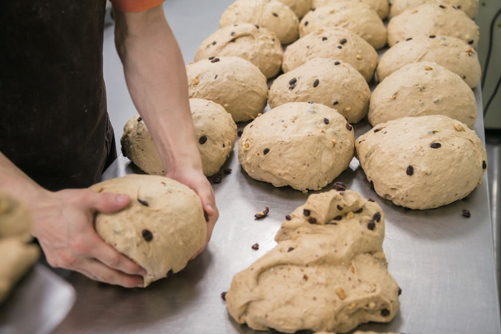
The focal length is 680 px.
> What's the minimum gripper opening that fits around the round dough ball near (x=422, y=160)? Round it.
20 centimetres
> Depth of the round dough ball near (x=422, y=160) from the viewer? Round it.
105 centimetres
